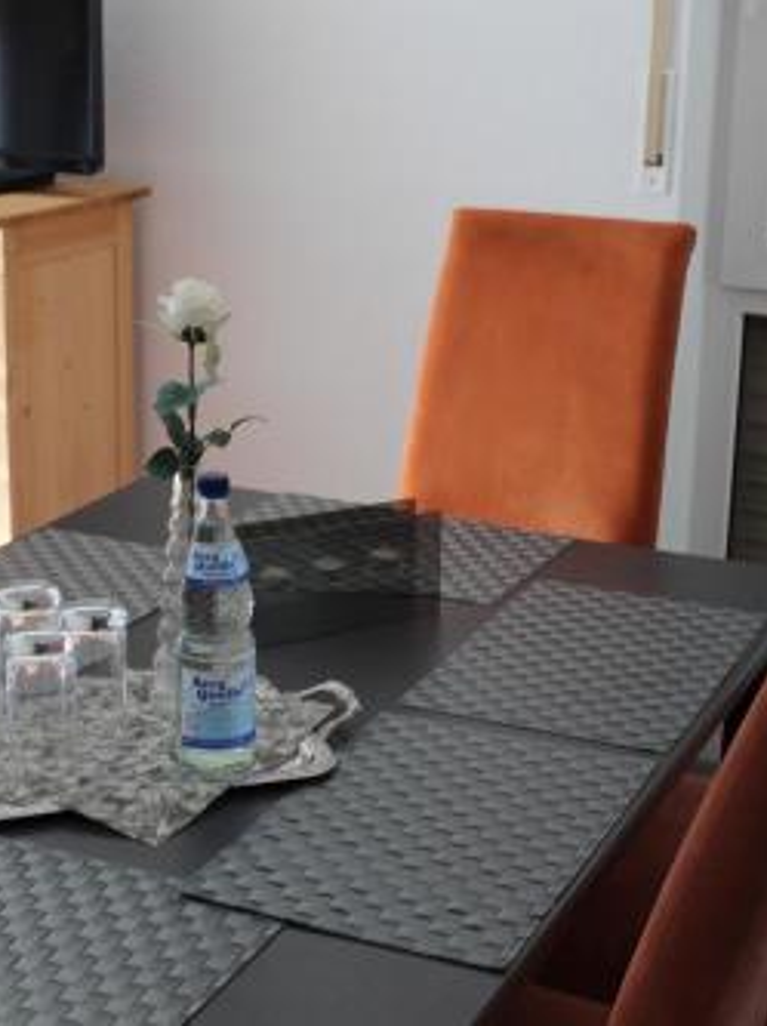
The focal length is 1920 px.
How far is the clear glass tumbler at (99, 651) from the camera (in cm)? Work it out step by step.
Edges: (94, 599), (97, 714)
Actual size ~ 11.9 cm
Size in the image = sqrt((97 - 94)**2 + (714 - 599)**2) = 115 px
Distance = focal length * actual size / size in the image = 1920 * 11.9 / 115 = 198.7 cm
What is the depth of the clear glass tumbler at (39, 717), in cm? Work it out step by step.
Edges: (39, 629), (35, 784)
Actual size ~ 14.8 cm
Size in the image = sqrt((39 - 35)**2 + (784 - 629)**2) = 155 px
Distance = focal length * actual size / size in the image = 1920 * 14.8 / 155 = 183.3 cm
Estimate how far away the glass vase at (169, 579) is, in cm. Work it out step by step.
Edges: (183, 474), (162, 716)
Actual size ~ 24.6 cm
Size in the image = sqrt((183 - 162)**2 + (716 - 474)**2) = 243 px
Distance = focal length * actual size / size in the image = 1920 * 24.6 / 243 = 194.4 cm
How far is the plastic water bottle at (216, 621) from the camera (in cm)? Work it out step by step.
Edges: (222, 472), (216, 771)
Actual size ~ 27.3 cm
Size in the image = sqrt((222 - 216)**2 + (771 - 472)**2) = 299 px
Distance = focal length * actual size / size in the image = 1920 * 27.3 / 299 = 175.3 cm
